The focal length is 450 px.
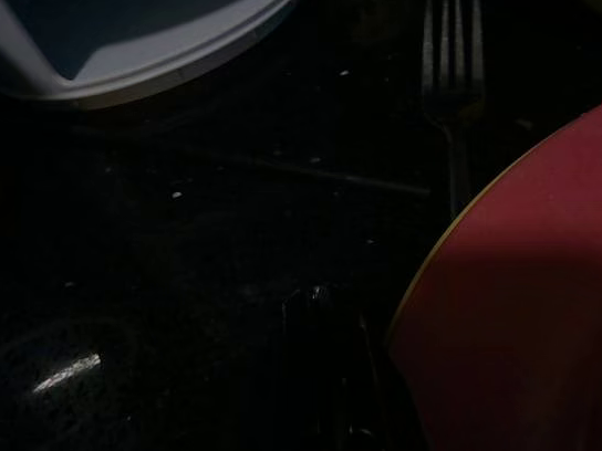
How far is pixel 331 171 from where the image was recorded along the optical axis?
6.35 inches

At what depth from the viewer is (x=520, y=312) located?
0.096 m

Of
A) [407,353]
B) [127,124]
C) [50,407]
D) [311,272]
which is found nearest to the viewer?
[407,353]

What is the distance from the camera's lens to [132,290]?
0.145 m

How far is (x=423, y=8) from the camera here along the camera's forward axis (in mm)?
212

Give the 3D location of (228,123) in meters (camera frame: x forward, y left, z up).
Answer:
(0.190, 0.031, 0.044)

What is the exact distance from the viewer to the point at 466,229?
0.308ft

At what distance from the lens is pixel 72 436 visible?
4.25 inches

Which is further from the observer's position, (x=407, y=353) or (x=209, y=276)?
(x=209, y=276)

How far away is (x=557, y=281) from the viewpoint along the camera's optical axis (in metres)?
0.099

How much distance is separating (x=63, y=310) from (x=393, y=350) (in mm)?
114

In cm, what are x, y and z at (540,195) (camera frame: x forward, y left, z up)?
(9.8, -5.2, 0.7)

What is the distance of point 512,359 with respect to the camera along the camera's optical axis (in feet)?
0.309

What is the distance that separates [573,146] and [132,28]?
21.4 centimetres

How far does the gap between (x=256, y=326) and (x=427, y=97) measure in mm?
112

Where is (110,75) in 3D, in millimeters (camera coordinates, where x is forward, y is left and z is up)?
(212, 93, 73)

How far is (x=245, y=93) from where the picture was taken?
0.660 ft

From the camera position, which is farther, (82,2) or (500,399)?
(82,2)

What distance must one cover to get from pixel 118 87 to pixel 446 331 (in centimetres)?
19.2

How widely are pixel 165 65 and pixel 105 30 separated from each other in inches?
1.71

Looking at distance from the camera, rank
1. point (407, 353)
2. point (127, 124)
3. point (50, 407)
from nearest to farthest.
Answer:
point (407, 353) → point (50, 407) → point (127, 124)

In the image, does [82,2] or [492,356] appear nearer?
[492,356]
